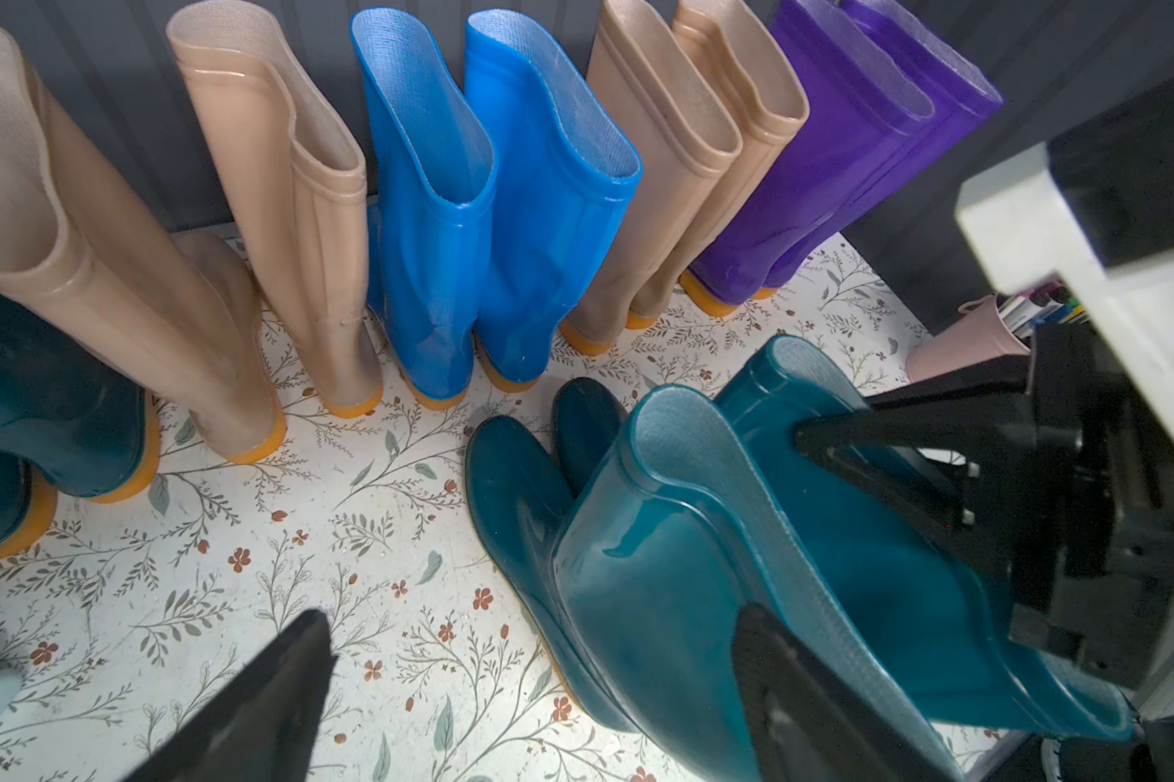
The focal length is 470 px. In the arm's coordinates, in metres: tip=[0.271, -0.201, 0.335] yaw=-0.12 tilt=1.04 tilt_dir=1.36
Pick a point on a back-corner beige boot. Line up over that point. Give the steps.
Back-corner beige boot: at (289, 132)
Going straight down, the gripper lands at: (467, 668)
Offset right in the image ≈ -0.111 m
Offset up in the image ≈ 0.205 m
Image right, in the arm's axes = (cos(yaw), sin(yaw)) = (cos(-0.12), sin(-0.12)) = (0.993, -0.120)
Image up, in the arm's axes = (-sin(yaw), cos(yaw)) = (0.120, 0.993)
Move = offset right × image right + offset up × image up = -0.111 × (0.993, -0.120) + 0.205 × (0.120, 0.993) = (-0.086, 0.217) m
New position = tip + move = (0.271, -0.201) + (-0.086, 0.217) = (0.185, 0.016) m
Length of the move = √((-0.086)² + 0.217²) = 0.233 m
Already lined up (within 0.02 m)? 0.233 ≥ 0.02, so no
